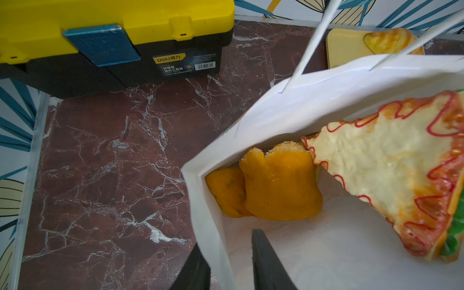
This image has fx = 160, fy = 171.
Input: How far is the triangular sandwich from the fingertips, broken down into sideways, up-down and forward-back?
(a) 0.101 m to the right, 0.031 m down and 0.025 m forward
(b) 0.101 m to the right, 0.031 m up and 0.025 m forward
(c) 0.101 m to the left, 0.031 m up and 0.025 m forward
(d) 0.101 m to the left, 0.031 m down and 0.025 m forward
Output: (b) 0.101 m to the right, 0.031 m up and 0.025 m forward
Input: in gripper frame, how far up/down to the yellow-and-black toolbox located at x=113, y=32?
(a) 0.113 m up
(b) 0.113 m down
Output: (a) 0.113 m up
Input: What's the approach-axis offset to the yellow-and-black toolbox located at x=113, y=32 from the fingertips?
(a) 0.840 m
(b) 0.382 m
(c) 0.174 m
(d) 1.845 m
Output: (c) 0.174 m
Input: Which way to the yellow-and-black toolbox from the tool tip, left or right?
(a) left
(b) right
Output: (a) left
